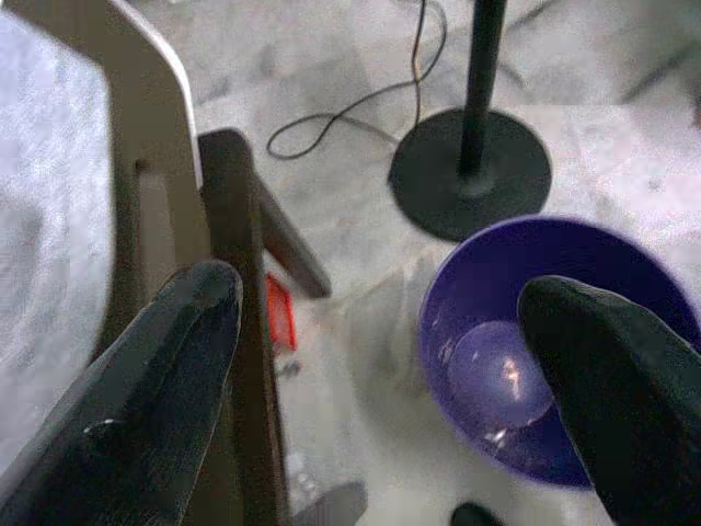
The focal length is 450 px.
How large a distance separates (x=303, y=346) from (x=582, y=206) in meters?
0.55

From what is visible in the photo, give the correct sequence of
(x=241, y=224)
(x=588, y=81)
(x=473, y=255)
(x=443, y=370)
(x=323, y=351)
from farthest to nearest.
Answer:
(x=588, y=81) > (x=323, y=351) > (x=443, y=370) > (x=473, y=255) > (x=241, y=224)

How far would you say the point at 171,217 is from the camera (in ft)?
0.78

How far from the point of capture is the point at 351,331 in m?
0.78

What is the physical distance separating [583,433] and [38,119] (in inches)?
7.23

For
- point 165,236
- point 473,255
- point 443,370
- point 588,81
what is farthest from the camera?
point 588,81

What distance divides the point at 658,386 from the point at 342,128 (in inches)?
35.57

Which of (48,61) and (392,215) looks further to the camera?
(392,215)

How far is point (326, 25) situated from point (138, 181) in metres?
0.94

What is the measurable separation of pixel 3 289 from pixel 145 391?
0.304 ft

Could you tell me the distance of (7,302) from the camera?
0.399 ft

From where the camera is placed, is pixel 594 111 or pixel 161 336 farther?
pixel 594 111

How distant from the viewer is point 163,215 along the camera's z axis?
231 millimetres

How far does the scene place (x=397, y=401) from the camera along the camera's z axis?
2.404 feet

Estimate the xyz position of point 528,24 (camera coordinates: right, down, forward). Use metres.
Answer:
(0.363, -0.507, 0.937)

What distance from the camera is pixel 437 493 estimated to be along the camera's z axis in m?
0.68

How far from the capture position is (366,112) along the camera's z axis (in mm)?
919

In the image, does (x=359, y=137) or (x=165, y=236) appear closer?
(x=165, y=236)

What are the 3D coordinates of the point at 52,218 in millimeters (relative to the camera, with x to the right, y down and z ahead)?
(-98, -15, 143)

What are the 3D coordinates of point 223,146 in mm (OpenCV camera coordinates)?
(-123, -110, 415)

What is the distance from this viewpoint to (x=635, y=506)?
0.216ft

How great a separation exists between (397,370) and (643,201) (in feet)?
1.72

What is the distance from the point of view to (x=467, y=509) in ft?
2.17
